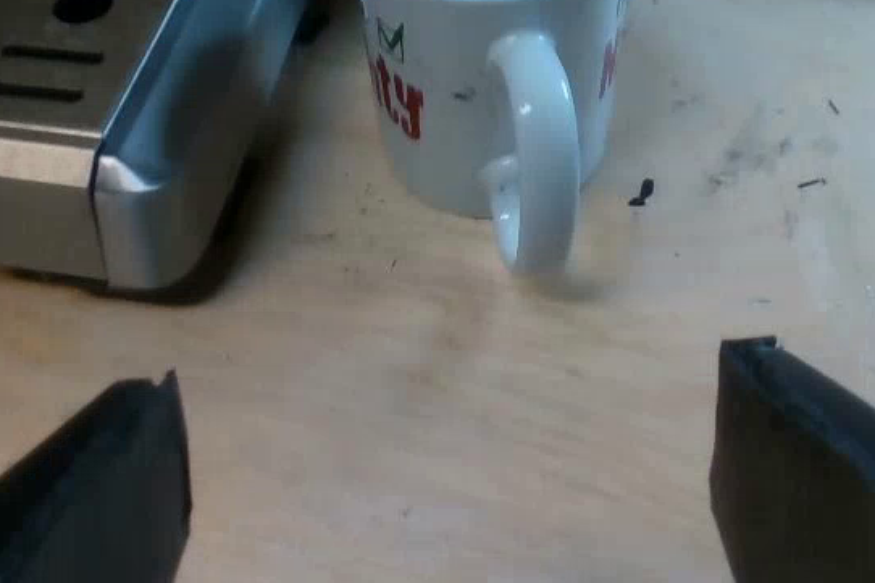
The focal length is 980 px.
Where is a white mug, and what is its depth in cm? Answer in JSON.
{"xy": [483, 34], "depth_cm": 26.5}
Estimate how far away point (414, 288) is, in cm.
31.6
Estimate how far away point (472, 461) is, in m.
0.28
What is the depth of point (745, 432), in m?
0.10
